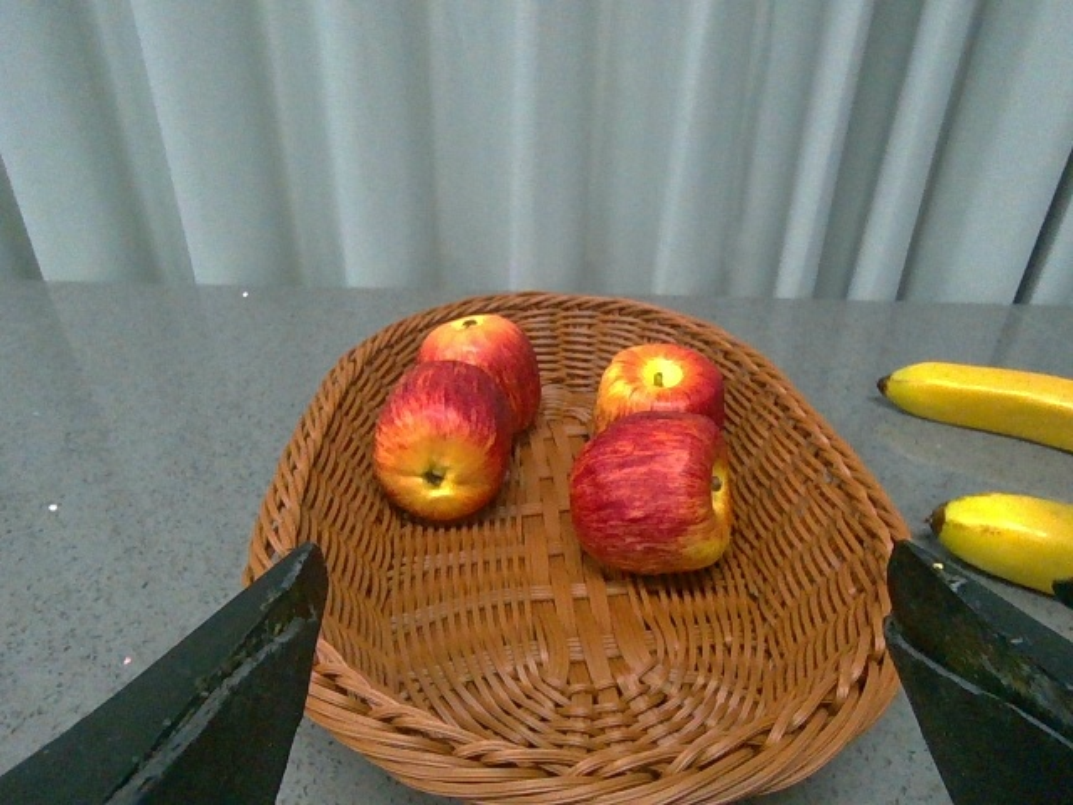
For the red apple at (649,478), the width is 67 mm.
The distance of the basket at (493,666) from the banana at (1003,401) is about 365 mm.
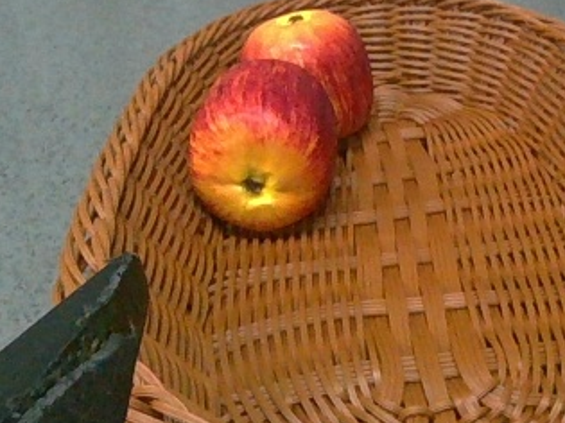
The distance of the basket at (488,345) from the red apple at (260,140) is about 119 mm.
